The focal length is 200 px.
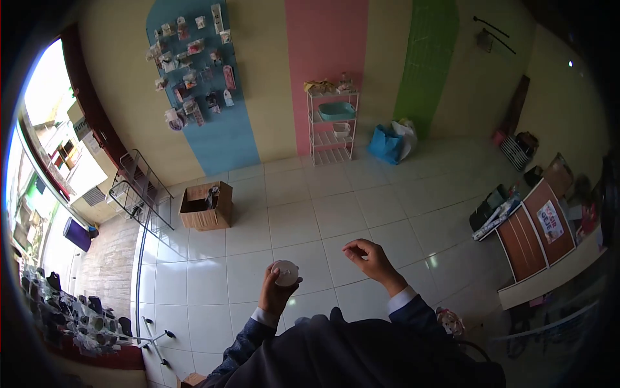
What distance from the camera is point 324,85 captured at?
4.385 ft

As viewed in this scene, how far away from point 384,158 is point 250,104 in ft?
4.504

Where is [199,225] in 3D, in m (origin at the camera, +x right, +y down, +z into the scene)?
(-0.869, 0.187, 1.356)

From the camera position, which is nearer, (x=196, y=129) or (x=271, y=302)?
(x=271, y=302)

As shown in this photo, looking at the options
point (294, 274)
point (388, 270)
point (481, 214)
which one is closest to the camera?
point (388, 270)

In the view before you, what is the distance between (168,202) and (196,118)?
942 millimetres

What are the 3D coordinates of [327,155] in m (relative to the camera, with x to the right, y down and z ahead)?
(0.168, -0.485, 2.077)

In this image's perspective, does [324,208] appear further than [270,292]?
Yes

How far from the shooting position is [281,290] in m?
0.412

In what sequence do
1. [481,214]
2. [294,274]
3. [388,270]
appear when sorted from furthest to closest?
[481,214]
[294,274]
[388,270]

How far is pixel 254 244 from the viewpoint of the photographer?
4.994 ft

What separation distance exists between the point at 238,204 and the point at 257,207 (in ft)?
0.615

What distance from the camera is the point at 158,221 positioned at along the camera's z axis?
160.6 cm

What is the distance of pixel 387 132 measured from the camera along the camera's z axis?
1909mm

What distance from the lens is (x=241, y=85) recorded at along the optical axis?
4.193 ft

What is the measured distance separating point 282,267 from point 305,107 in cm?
160.0

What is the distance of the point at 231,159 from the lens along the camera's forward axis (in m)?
1.824

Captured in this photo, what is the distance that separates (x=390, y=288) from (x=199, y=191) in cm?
157.3

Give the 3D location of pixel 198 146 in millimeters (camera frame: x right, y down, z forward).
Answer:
(-1073, -516, 1628)

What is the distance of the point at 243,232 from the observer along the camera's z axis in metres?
1.585

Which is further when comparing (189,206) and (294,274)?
(189,206)

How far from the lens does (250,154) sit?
1.870 meters

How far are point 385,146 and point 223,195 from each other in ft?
5.115
